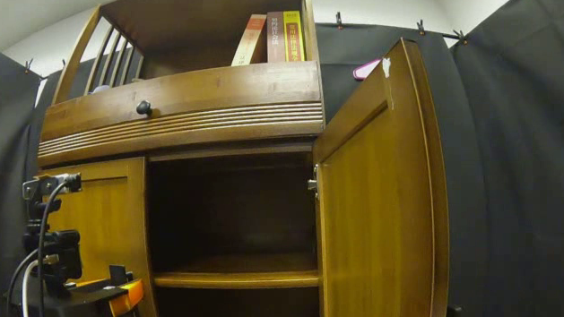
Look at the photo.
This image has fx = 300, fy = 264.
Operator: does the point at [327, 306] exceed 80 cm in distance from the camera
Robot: no
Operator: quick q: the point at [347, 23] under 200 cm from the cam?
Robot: yes
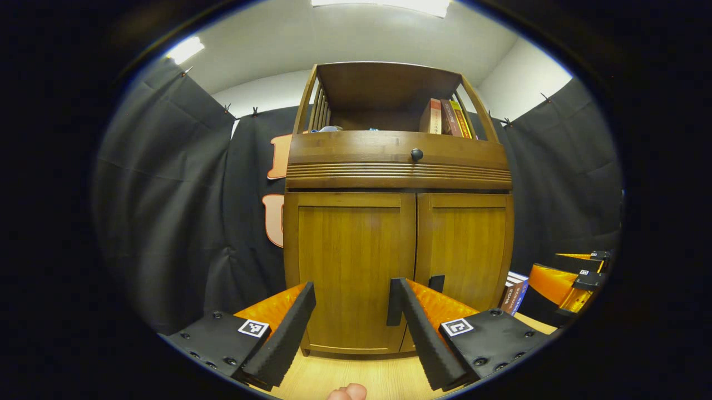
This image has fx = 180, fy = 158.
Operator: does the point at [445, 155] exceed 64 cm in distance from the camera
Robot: no
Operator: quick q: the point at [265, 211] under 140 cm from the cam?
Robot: yes
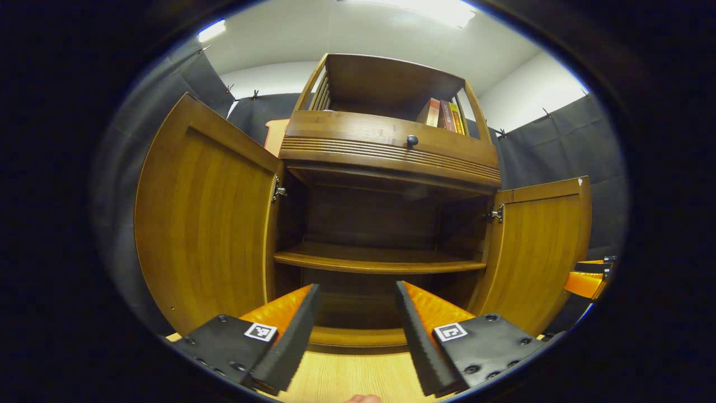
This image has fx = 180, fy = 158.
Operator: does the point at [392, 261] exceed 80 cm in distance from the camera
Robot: no
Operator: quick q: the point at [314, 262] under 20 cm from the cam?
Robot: no
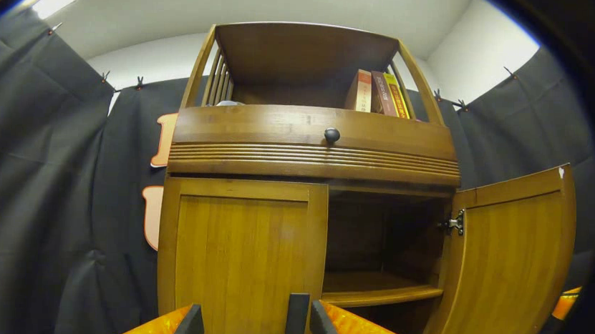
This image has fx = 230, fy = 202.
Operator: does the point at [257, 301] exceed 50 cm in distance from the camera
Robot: no
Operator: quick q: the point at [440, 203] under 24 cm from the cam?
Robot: no
